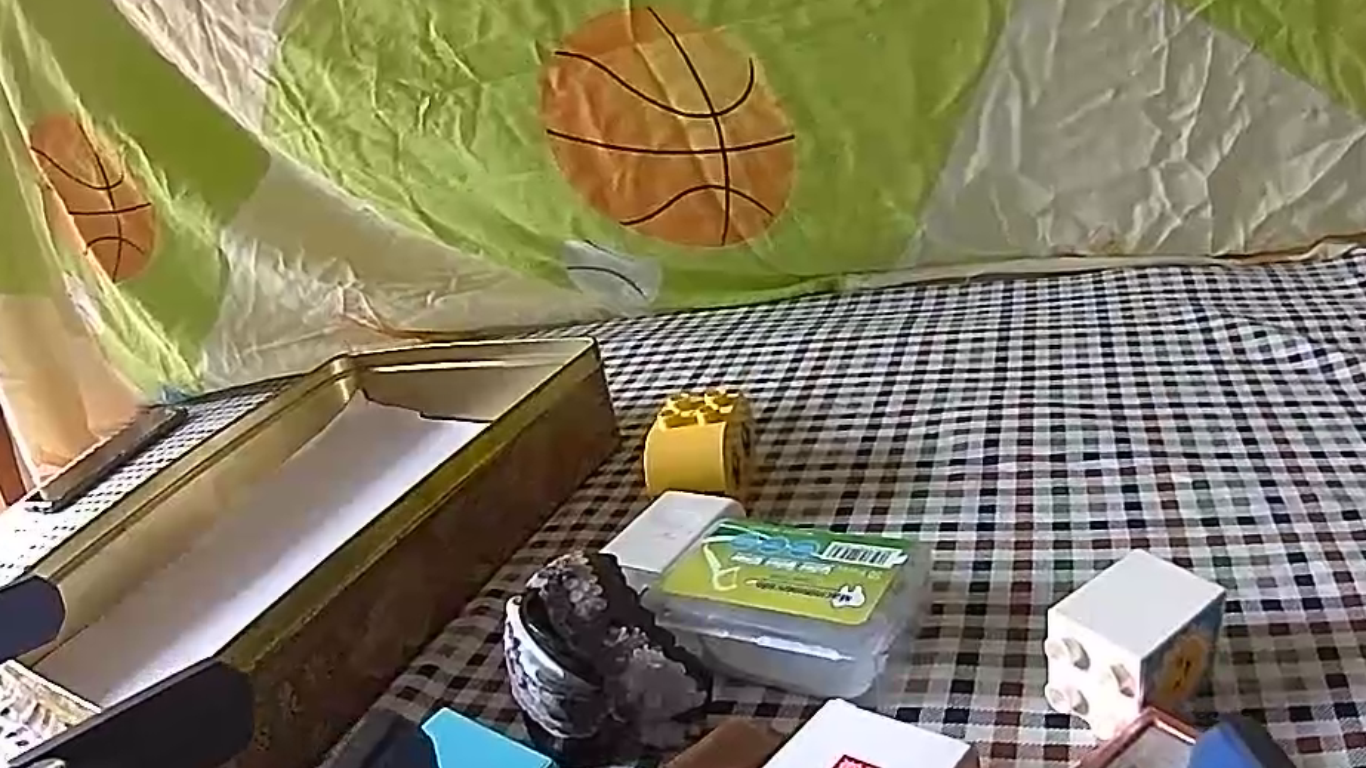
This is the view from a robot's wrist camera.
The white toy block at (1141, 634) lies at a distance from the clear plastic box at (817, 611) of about 89 mm.
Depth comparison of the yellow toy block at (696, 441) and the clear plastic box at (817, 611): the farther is the yellow toy block.
